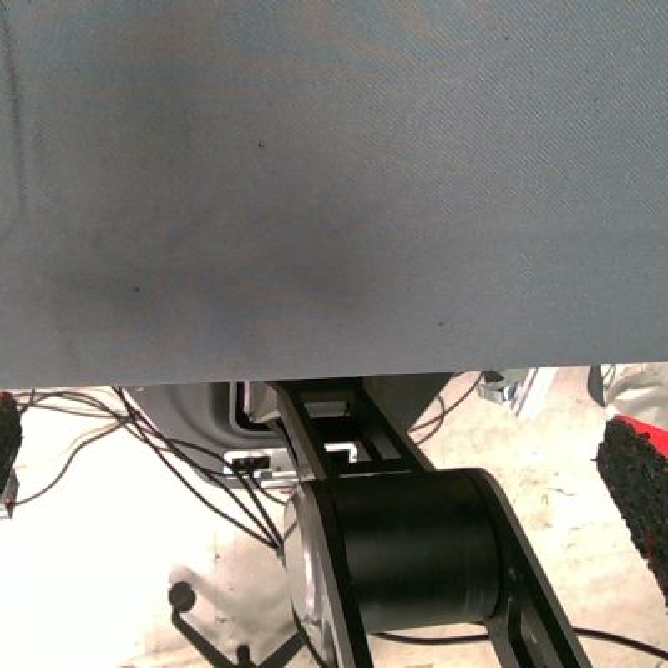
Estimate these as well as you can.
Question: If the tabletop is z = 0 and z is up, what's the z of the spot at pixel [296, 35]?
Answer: About 0 mm

